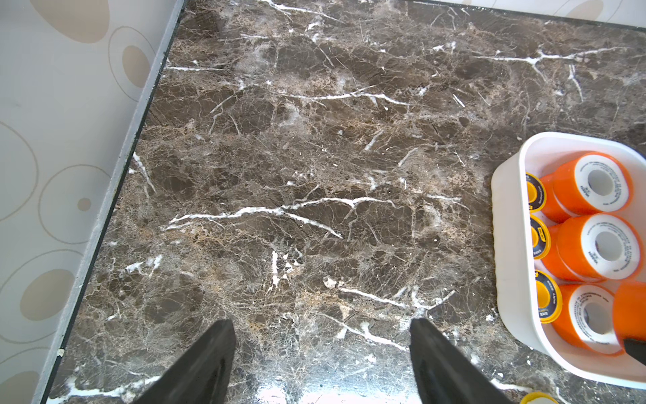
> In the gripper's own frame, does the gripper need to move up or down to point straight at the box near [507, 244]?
down
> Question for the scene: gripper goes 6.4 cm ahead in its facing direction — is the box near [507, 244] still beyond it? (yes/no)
yes
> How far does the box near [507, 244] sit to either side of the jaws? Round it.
right: 23 cm
